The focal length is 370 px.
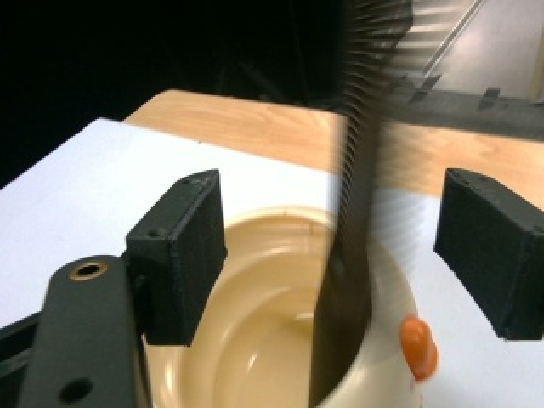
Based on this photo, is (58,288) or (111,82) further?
(111,82)

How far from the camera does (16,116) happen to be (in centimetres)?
89.7

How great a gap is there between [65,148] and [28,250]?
0.532ft

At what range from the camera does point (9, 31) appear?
85.6 cm

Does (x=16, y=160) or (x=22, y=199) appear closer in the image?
(x=22, y=199)

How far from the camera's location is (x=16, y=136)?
905 mm

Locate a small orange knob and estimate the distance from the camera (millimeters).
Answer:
(417,347), 105 millimeters

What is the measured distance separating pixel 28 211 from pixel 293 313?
0.331 metres

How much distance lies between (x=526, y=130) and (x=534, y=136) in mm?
44

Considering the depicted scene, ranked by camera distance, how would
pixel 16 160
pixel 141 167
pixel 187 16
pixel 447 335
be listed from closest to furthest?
1. pixel 447 335
2. pixel 141 167
3. pixel 16 160
4. pixel 187 16

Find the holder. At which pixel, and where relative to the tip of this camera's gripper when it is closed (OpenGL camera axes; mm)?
(269, 339), offset (-20, -65, -90)

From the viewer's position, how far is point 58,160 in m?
0.454

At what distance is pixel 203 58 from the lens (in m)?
1.333

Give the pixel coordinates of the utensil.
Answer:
(361,170)

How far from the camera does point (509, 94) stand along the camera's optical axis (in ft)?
4.312

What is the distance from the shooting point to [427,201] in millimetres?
251

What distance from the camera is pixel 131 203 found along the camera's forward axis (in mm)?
354

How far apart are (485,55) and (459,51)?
0.379 feet

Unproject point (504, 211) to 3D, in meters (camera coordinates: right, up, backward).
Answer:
(0.052, -0.002, -0.077)

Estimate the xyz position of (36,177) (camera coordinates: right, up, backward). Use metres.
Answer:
(-0.266, 0.030, -0.442)
